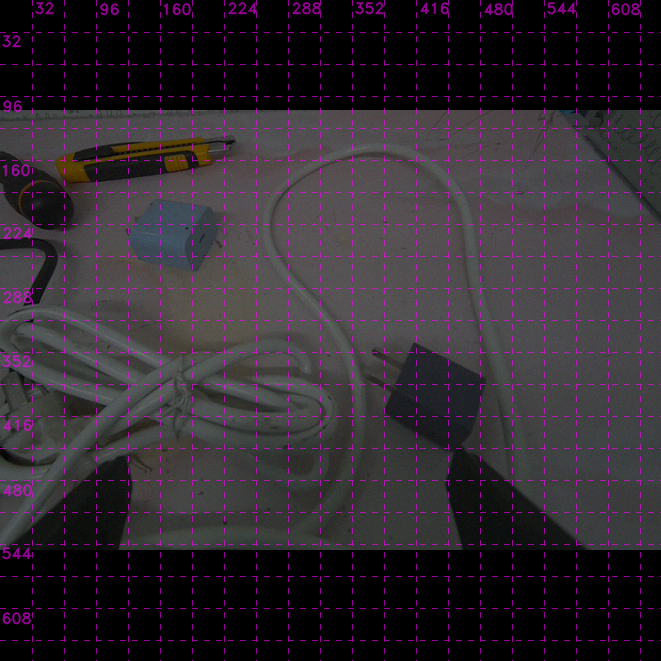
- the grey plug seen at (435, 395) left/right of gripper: Right.
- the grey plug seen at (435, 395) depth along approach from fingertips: 5.0 centimeters.
